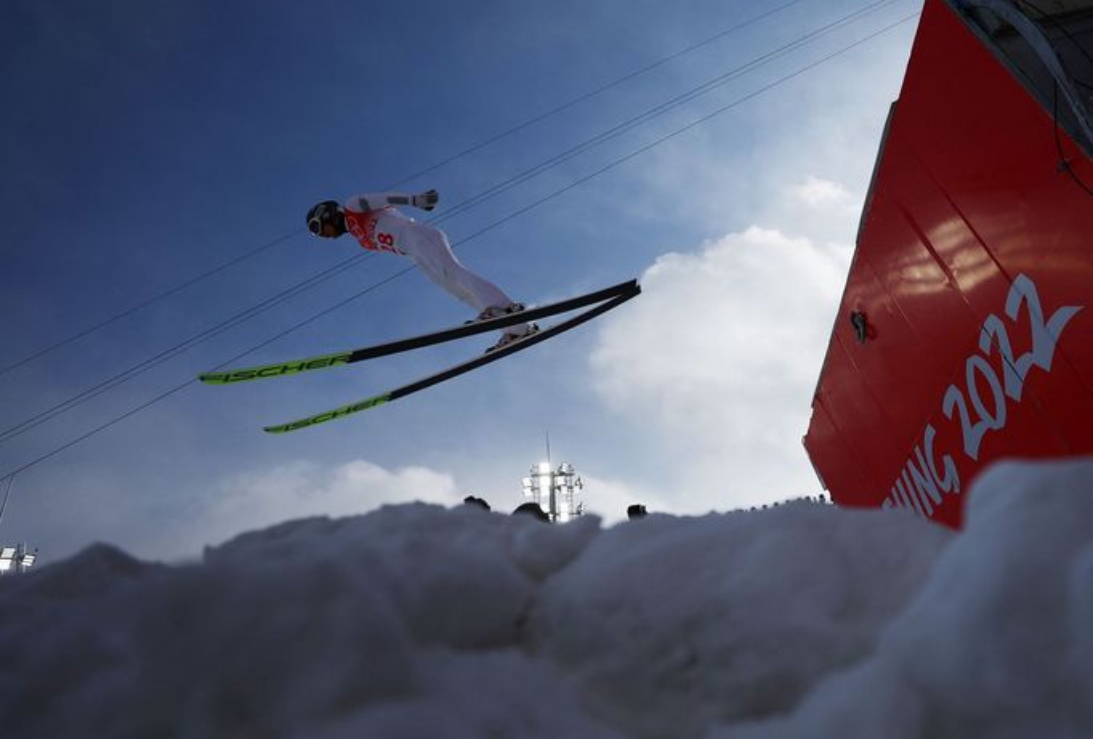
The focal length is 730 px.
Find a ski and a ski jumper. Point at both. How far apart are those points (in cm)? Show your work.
Ski: at (415, 340), depth ≈ 361.1 cm
Ski jumper: at (419, 249), depth ≈ 388.8 cm
Offset in the image plane ≈ 49.8 cm
Depth offset = 388.8 - 361.1 = 27.7 cm
Distance = √(offset in the image plane² + depth offset²) = √(49.8² + 27.7²) = 57.0 cm
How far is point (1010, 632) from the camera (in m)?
1.00
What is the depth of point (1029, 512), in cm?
104.8
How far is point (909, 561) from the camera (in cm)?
115.2
